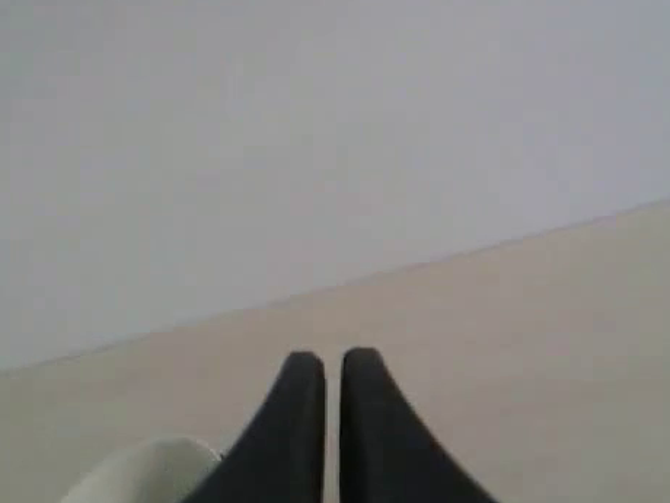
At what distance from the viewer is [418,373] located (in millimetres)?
576

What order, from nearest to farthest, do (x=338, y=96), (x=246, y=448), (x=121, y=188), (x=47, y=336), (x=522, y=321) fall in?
(x=246, y=448)
(x=522, y=321)
(x=338, y=96)
(x=121, y=188)
(x=47, y=336)

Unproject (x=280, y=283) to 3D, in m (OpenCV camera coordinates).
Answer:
(-0.059, 0.034, 0.779)

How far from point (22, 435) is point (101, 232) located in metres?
0.223

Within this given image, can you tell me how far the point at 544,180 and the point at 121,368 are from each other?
49.9 centimetres

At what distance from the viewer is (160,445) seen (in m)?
0.454

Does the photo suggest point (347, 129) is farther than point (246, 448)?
Yes

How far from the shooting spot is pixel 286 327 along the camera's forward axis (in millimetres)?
740

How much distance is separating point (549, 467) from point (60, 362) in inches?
25.85

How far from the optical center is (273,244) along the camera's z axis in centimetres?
75.5

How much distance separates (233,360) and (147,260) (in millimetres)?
163

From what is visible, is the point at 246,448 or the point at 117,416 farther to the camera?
the point at 117,416

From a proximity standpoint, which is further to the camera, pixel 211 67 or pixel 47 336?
pixel 47 336

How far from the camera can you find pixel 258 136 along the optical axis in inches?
27.24

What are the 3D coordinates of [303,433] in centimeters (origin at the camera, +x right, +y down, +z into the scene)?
(-0.4, 2.2, 9.0)

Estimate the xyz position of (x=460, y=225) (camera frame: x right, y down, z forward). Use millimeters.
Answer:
(123, -26, 701)

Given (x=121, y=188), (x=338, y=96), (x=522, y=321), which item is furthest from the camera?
(x=121, y=188)

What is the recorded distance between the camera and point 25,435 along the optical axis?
0.764m

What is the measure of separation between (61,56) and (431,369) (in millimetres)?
456

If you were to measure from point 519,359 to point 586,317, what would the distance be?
0.064 m

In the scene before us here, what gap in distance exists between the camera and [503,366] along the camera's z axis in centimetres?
54.0

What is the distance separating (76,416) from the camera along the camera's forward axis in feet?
2.473

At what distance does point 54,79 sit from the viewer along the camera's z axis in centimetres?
70.2
